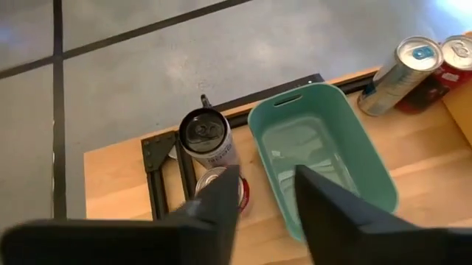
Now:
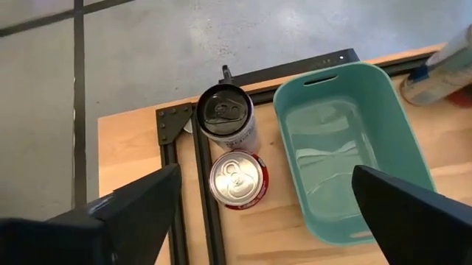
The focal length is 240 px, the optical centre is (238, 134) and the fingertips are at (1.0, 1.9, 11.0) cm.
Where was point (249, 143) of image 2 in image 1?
[229, 160]
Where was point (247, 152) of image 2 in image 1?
[228, 167]
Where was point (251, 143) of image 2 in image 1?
[231, 159]
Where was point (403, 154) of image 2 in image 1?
[365, 158]
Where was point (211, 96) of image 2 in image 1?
[191, 119]
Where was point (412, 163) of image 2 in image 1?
[373, 165]
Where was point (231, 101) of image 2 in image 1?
[210, 122]
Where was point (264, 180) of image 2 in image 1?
[245, 191]
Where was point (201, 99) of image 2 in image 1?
[183, 123]
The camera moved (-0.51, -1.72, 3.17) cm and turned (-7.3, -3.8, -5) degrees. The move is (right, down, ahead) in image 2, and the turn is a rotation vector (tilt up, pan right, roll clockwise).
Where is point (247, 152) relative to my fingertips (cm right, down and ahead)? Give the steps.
Match in image 1: (228, 167)
Lens distortion: small
Corrected for the turn = (228, 167) rotated by (7.3, 3.8, 5) degrees = (242, 136)
Parallax in y = 136 - 152 = -16 px
Pixels from centre = 136 - 134 = 2 px
Depth = (focal length * move down - pixels from centre * move ahead) / parallax = (240 * (-1.72) - 2 * 3.17) / (-16) = (-412.8 - 6.34) / (-16) = -419.14 / (-16) = 26.2 cm
Right of the camera = (x - centre x) * depth / focal length = (247 - 238) * 26.2 / 240 = 1.0 cm
Down from the camera = (y - centre y) * depth / focal length = (152 - 134) * 26.2 / 240 = 2.0 cm
From the fingertips = (right, down, depth) - fingertips = (1.0, 2.0, 26.2) - (1.0, 1.9, 11.0) = (0.0, 0.1, 15.2) cm
Is that point where the fingertips would close? no
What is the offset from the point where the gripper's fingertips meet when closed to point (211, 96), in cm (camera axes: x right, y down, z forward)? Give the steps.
Match in image 1: (191, 119)
Lens distortion: small
Corrected for the turn = (191, 119) rotated by (7.3, 3.8, 5) degrees = (210, 85)
Parallax in y = 85 - 96 = -11 px
Pixels from centre = 85 - 134 = -49 px
Depth = (focal length * move down - pixels from centre * move ahead) / parallax = (240 * (-1.72) - (-49) * 3.17) / (-11) = (-412.8 - (-155.33)) / (-11) = -257.47 / (-11) = 23.4 cm
Right of the camera = (x - centre x) * depth / focal length = (211 - 238) * 23.4 / 240 = -2.6 cm
Down from the camera = (y - centre y) * depth / focal length = (96 - 134) * 23.4 / 240 = -3.7 cm
From the fingertips = (right, down, depth) - fingertips = (-2.6, -3.7, 23.4) - (1.0, 1.9, 11.0) = (-3.6, -5.6, 12.4) cm
Is that point where the fingertips would close? no
